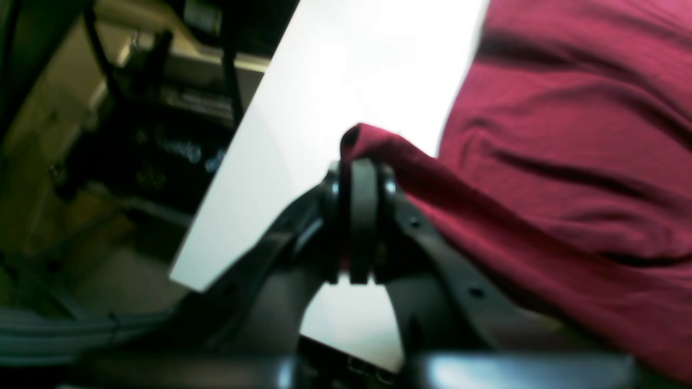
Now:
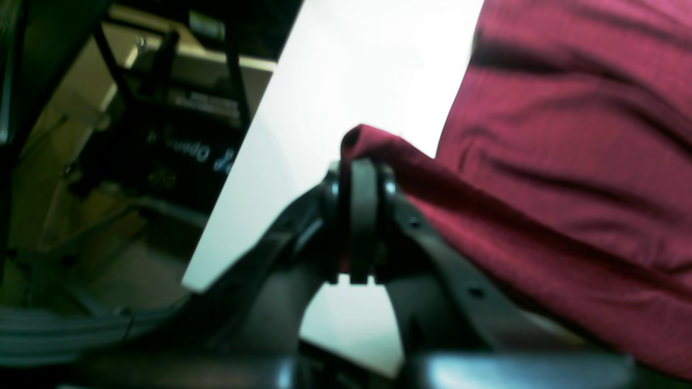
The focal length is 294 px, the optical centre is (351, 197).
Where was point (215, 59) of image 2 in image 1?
[210, 60]
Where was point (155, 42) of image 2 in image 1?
[148, 42]
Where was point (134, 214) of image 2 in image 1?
[122, 218]
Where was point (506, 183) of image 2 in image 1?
[511, 174]
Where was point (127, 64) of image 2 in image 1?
[119, 62]
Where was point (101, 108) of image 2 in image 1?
[90, 106]
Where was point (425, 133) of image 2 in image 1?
[423, 129]
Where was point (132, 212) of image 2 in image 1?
[120, 215]
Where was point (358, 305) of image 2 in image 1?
[357, 302]
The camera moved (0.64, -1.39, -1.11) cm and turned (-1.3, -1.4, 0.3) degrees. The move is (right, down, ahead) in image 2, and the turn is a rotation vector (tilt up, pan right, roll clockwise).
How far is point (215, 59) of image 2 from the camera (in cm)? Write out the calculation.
In image 1: (210, 60)
Lens distortion: small
With the camera's turn undone = (210, 60) rotated by (1.3, 1.4, -0.3) degrees = (217, 54)
Parallax in y = 54 - 59 = -5 px, too small to triangulate
Depth ≈ 97.8 cm
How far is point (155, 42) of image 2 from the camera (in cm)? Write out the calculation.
In image 1: (148, 42)
Lens distortion: small
With the camera's turn undone = (148, 42) rotated by (1.3, 1.4, -0.3) degrees = (155, 37)
Parallax in y = 37 - 42 = -5 px, too small to triangulate
Depth ≈ 102.8 cm
